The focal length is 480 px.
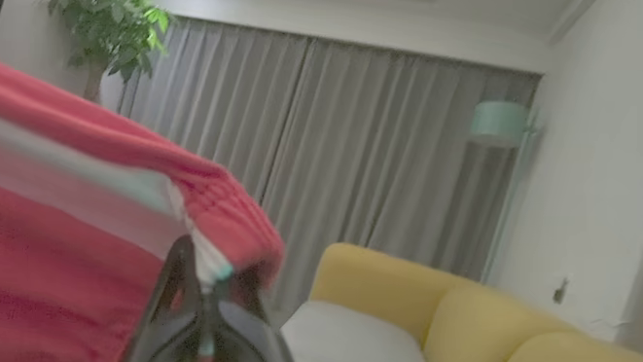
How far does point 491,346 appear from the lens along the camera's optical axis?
1.456 m

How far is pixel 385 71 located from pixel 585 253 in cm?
213.5

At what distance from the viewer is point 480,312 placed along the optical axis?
5.711 feet

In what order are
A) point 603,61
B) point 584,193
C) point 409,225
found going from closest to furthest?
point 584,193, point 603,61, point 409,225

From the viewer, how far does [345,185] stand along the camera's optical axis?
144.18 inches

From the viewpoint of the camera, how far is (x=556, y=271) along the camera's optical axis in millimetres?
2185

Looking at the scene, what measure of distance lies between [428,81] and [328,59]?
729 millimetres

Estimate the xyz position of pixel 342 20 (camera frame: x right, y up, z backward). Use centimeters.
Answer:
(13.8, 118.5, -377.6)

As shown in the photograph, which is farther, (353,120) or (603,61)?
(353,120)

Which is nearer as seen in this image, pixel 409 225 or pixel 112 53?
pixel 112 53

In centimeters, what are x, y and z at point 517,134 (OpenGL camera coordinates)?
(107.3, 25.2, -305.1)

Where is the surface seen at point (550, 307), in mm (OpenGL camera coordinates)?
(880, -503, -2112)

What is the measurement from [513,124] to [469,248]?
917mm

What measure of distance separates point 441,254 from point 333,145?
3.499 feet

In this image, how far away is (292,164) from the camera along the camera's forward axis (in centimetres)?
371.9

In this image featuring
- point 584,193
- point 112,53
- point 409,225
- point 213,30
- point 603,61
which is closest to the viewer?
point 584,193

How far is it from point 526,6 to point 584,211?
1756mm

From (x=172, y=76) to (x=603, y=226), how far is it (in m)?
3.159

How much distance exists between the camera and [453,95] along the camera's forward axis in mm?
3687

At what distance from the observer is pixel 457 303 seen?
6.909 ft

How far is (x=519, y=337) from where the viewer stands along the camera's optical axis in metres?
1.389

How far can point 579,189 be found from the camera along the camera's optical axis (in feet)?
7.392
